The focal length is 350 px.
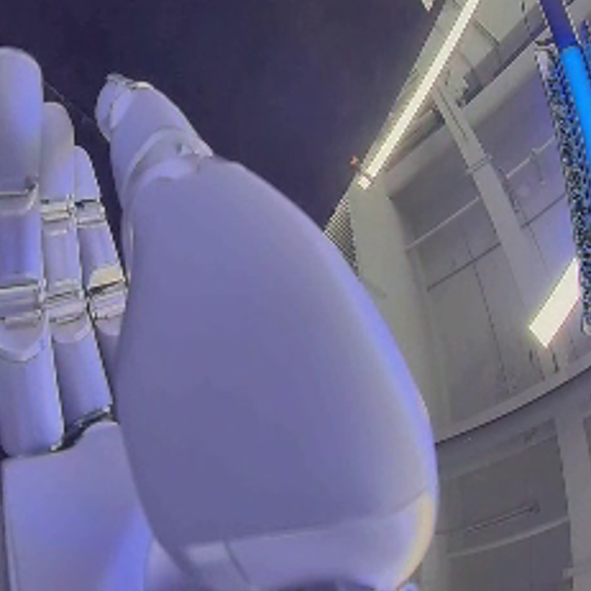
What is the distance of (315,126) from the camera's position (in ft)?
3.48

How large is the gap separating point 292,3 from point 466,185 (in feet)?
8.55

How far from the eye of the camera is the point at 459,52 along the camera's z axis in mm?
3316

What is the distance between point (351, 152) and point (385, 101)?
18.6 cm

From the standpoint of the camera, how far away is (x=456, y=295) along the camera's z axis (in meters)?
2.97

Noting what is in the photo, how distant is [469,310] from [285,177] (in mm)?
2338

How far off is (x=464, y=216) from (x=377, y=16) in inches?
94.66

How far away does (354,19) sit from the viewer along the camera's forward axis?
93.9cm

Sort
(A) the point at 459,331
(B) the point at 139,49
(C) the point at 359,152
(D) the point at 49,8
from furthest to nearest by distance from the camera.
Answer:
(A) the point at 459,331
(C) the point at 359,152
(B) the point at 139,49
(D) the point at 49,8

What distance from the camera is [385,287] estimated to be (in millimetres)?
2489

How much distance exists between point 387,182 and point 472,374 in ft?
5.68

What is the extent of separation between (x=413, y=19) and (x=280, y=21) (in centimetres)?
50.0

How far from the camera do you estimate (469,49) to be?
328.0cm

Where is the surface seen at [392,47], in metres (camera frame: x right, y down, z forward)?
(0.364, -0.629, 1.036)

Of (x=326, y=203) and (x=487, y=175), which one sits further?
(x=487, y=175)

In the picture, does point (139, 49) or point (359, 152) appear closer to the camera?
point (139, 49)

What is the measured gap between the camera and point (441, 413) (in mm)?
2662

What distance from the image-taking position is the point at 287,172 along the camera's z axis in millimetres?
1101

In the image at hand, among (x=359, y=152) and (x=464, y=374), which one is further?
(x=464, y=374)

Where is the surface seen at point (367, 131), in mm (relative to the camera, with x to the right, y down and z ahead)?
(263, -432, 1144)

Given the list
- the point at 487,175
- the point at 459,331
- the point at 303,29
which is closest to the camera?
the point at 303,29

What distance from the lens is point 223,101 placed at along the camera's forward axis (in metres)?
0.91

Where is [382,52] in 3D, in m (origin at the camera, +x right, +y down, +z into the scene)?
(0.323, -0.611, 1.030)
